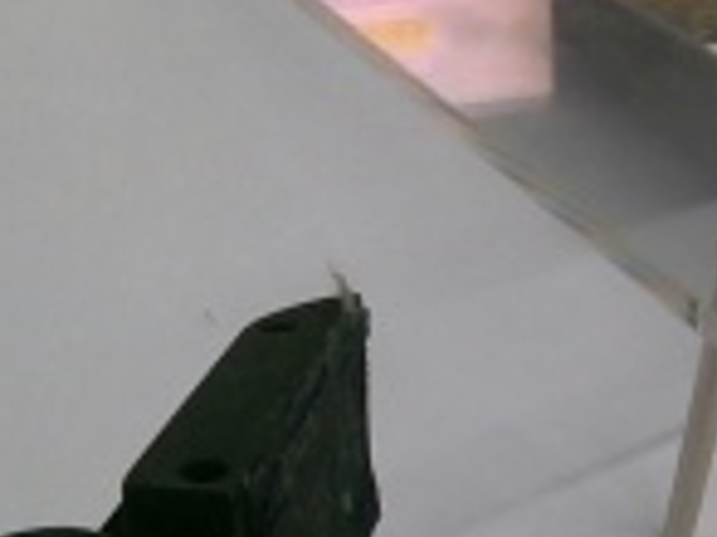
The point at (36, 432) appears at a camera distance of 204 mm.
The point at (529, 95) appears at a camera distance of 203 mm.
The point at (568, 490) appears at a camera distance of 202 mm.
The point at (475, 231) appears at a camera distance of 256 mm.
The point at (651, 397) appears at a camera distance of 222 mm.
